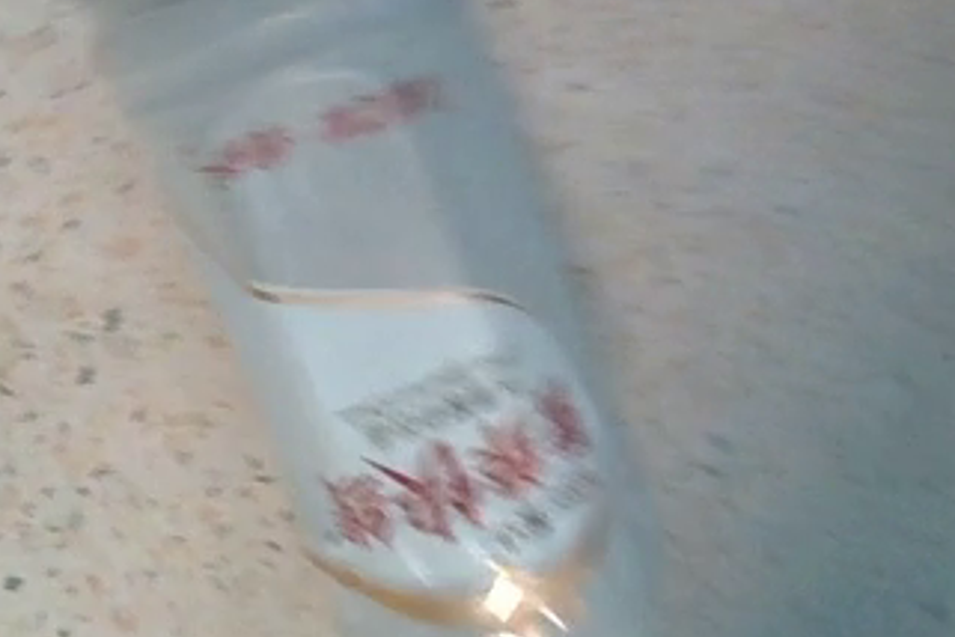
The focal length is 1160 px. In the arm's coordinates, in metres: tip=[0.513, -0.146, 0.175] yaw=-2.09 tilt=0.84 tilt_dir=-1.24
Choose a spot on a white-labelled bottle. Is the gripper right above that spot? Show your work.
White-labelled bottle: pixel (307, 78)
Where the gripper would land: (35, 418)
Error right in the picture ≈ 0.026 m
Error up in the picture ≈ 0.060 m
Picture right, in the arm's axes = (cos(yaw), sin(yaw)) = (cos(-2.09), sin(-2.09)) = (-0.496, -0.868)
Picture up, in the arm's axes = (-sin(yaw), cos(yaw)) = (0.868, -0.496)
Move = error right × picture right + error up × picture up = 0.026 × (-0.496, -0.868) + 0.060 × (0.868, -0.496) = (0.039, -0.052) m
New position = tip + move = (0.513, -0.146) + (0.039, -0.052) = (0.552, -0.198) m
Length of the move = √(0.039² + (-0.052)²) = 0.065 m
Lined up (within 0.02 m)? 0.065 ≥ 0.02, so no
